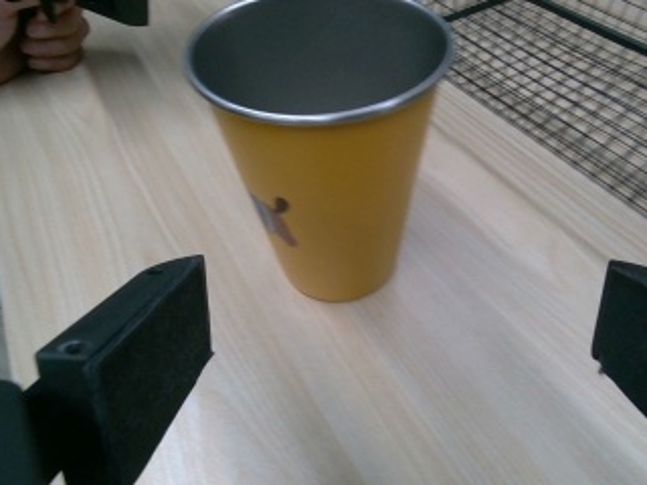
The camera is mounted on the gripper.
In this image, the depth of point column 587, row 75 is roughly 12.3 inches.
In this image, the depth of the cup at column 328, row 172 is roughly 5.2 inches.
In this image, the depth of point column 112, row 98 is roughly 13.1 inches.
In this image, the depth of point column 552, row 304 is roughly 7.8 inches.
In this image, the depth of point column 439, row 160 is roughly 10.5 inches.
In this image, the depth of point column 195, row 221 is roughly 9.9 inches.
